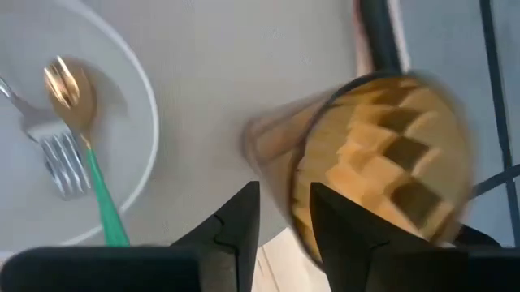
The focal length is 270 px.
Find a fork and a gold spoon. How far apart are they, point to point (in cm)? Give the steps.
Fork: at (44, 126), depth ~ 19.5 cm
Gold spoon: at (69, 86), depth ~ 19.8 cm
Gap across the image ~ 3.5 cm
Depth gap = 19.8 - 19.5 = 0.3 cm
Straight-line distance = sqrt(gap across the image**2 + depth gap**2) = sqrt(3.5**2 + 0.3**2) = 3.5 cm
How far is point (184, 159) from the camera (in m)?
0.229
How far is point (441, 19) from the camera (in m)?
1.233
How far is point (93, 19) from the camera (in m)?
0.200
